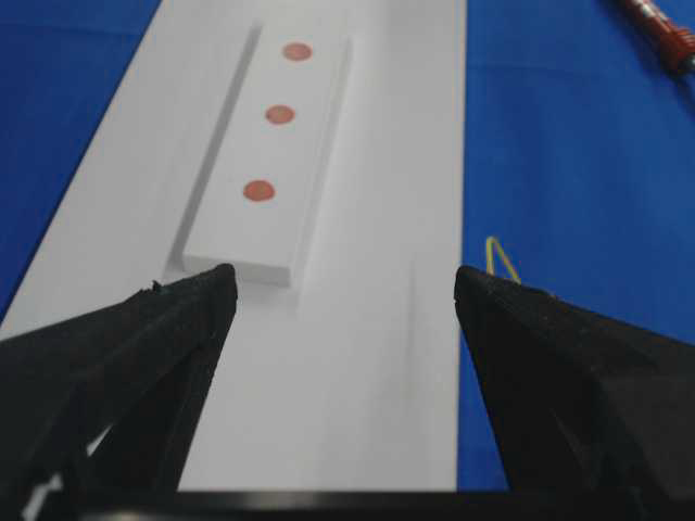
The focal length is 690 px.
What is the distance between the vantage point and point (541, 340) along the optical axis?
0.337 feet

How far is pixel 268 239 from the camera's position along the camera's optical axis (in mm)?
355

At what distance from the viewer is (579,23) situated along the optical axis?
0.525 m

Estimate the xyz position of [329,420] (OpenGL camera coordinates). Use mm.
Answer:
(-2, -71, -299)

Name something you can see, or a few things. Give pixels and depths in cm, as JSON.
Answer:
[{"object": "solder", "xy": [503, 258], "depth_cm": 36.3}]

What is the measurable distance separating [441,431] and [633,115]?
0.272m

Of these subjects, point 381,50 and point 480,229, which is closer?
point 480,229

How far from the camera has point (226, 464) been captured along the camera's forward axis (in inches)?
11.17

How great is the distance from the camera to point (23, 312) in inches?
13.11

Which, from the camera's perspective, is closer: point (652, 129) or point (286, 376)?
point (286, 376)

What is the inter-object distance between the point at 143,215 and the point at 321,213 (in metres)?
0.099

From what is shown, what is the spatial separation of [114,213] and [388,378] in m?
0.180

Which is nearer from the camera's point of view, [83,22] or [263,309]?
[263,309]

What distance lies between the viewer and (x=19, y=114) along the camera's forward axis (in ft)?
1.407

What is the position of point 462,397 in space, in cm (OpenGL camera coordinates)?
(5.6, -6.3, -30.7)

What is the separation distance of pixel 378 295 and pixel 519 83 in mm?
211

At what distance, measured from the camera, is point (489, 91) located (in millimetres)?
461

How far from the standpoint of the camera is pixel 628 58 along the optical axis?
1.624 ft
